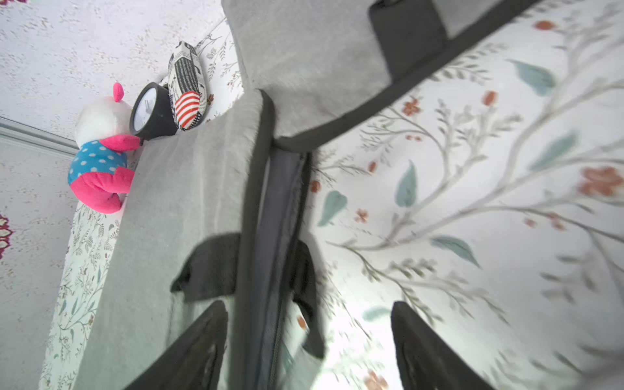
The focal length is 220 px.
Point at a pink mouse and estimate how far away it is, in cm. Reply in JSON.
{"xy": [100, 176], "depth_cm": 34.4}
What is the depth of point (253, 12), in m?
0.255
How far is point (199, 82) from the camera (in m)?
0.321
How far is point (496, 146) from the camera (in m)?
0.138
